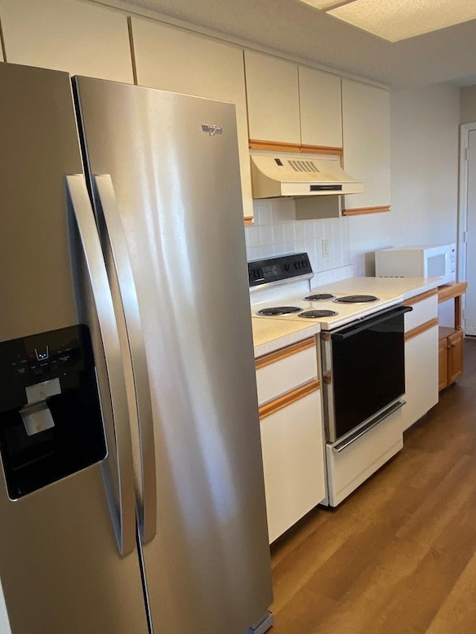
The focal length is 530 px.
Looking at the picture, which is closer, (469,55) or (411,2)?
(411,2)

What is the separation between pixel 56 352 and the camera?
3.77 feet

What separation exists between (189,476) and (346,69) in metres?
2.61

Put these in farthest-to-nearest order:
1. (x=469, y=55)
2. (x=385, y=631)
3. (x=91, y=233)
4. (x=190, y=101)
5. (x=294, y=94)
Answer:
1. (x=469, y=55)
2. (x=294, y=94)
3. (x=385, y=631)
4. (x=190, y=101)
5. (x=91, y=233)

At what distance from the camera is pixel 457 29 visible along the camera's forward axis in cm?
265

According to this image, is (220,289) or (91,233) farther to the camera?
(220,289)

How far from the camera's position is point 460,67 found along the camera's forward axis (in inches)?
136

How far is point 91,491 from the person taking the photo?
48.2 inches

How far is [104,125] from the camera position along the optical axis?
120 cm

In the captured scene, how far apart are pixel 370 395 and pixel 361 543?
0.71 metres

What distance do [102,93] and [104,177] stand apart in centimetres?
19

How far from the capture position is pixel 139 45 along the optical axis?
190cm

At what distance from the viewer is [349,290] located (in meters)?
3.26

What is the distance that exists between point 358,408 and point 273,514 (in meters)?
0.70

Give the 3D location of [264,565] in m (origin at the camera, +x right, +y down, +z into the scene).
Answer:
(0.09, 0.85, 1.79)

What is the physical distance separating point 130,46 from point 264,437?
1517 mm

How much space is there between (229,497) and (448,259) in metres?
3.04

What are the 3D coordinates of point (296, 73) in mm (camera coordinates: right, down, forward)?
(296, -1227, 2690)

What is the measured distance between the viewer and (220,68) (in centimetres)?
224

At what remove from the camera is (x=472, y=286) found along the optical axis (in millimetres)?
5404

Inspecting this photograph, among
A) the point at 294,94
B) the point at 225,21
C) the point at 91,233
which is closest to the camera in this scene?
the point at 91,233

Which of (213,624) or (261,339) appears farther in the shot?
(261,339)

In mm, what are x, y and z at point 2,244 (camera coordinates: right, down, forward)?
(-463, -142, 1039)
